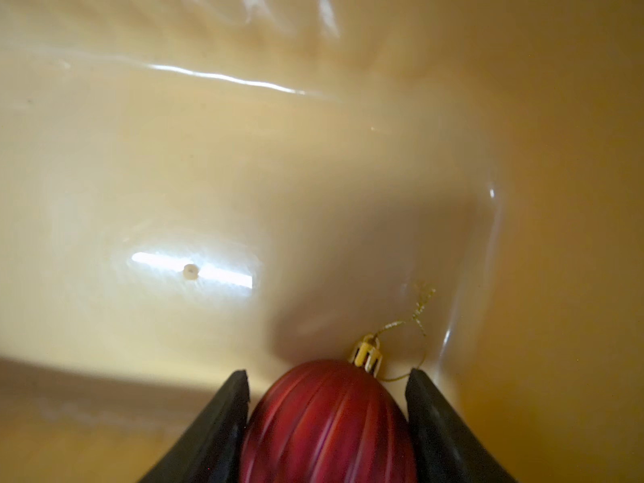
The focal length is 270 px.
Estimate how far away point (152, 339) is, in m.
0.11
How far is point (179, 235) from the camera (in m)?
0.10
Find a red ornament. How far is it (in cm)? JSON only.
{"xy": [329, 426], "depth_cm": 6.9}
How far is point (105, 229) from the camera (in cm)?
9.9
